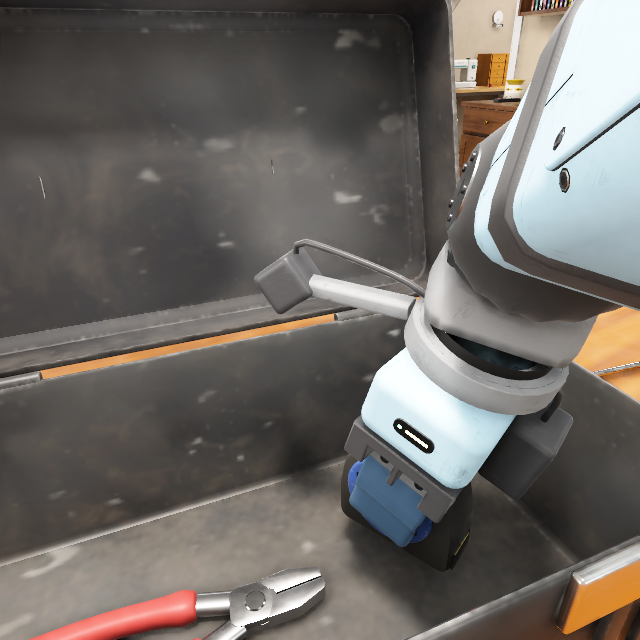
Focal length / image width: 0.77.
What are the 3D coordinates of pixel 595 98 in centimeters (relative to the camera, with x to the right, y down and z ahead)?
(4.3, -3.5, 7.8)

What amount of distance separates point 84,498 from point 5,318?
0.413 ft

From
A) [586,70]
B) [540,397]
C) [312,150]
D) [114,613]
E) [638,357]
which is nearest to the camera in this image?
[586,70]

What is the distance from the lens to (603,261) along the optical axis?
4.02 inches

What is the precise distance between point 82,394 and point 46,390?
1.9cm

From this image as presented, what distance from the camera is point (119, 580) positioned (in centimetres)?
30.2

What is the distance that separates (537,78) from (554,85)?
0.01 meters

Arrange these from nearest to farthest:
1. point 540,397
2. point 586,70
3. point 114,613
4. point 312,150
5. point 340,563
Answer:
point 586,70, point 540,397, point 114,613, point 340,563, point 312,150

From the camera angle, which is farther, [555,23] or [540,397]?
[555,23]

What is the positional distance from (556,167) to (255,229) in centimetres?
29.3

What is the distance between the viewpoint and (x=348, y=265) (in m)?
0.40

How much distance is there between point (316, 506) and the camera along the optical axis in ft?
1.15

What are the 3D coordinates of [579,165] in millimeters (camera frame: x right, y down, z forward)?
(42, -25, 81)

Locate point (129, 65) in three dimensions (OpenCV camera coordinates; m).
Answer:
(-0.122, -0.163, 0.318)

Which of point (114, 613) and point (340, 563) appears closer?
point (114, 613)

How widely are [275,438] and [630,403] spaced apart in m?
0.22

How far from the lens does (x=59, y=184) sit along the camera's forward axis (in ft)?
1.04

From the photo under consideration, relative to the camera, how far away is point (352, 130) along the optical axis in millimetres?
378

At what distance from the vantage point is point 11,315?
0.32 metres

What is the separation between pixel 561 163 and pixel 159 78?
1.012 feet

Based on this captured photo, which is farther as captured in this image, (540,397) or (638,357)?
(638,357)

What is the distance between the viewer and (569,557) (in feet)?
1.02

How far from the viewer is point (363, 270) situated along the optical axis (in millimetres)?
403
